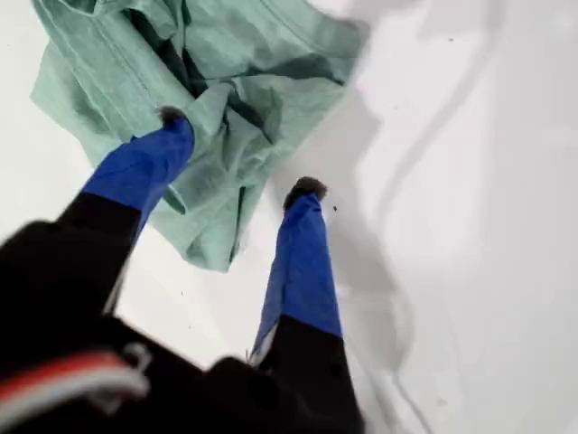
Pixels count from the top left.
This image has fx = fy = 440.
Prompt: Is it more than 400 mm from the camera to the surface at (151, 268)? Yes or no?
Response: no

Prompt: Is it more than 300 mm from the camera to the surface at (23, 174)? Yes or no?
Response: yes

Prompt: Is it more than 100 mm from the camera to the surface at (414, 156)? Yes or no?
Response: yes

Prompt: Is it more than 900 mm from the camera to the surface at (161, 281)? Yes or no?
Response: no

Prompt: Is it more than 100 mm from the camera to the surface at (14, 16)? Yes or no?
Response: yes

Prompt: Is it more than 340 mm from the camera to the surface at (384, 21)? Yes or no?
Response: no

